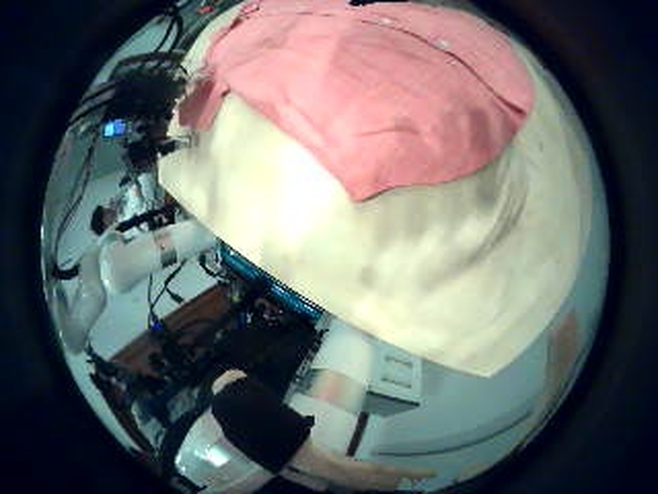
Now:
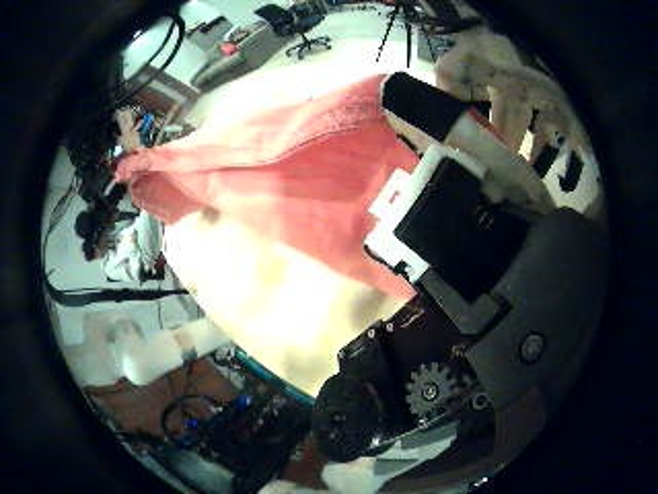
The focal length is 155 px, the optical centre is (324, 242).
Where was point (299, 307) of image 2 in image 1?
[259, 153]
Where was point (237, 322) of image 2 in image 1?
[211, 204]
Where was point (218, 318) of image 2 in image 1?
[198, 210]
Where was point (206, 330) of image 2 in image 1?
[190, 231]
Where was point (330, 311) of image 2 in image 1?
[290, 143]
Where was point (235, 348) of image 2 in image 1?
[221, 249]
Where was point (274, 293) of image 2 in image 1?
[237, 148]
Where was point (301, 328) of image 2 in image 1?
[263, 179]
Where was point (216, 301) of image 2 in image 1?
[195, 192]
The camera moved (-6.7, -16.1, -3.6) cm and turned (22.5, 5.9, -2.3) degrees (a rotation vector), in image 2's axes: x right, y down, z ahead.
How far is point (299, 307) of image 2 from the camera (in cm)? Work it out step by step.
In image 1: (259, 153)
Lens distortion: too large to triangulate
Depth by eye ~ 25.2 cm
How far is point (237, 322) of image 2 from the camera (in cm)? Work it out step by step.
In image 1: (211, 204)
Lens distortion: too large to triangulate
Depth by eye ~ 29.7 cm
